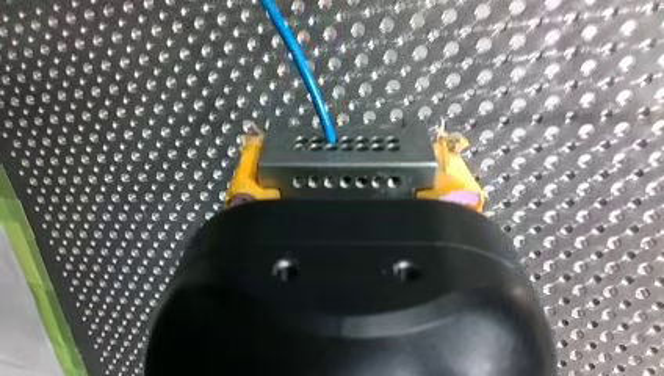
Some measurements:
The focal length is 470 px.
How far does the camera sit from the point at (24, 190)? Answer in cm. ~49.1 cm
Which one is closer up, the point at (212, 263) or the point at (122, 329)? the point at (212, 263)
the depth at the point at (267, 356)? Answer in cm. ~6.8 cm
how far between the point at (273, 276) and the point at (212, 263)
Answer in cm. ~1.1 cm
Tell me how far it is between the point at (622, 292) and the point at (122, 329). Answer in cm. ~49.5 cm
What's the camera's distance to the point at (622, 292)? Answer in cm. ~33.4 cm
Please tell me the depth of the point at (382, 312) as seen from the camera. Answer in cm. ~6.9 cm
